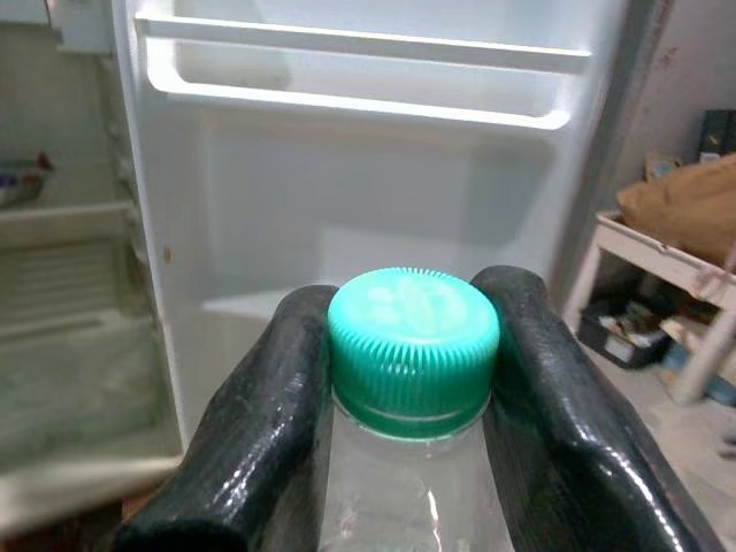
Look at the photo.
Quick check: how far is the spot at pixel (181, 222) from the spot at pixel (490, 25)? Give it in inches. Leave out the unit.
13.0
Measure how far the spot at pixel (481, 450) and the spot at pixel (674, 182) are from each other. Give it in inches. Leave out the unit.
58.4
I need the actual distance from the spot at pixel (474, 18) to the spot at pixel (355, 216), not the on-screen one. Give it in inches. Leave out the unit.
8.1
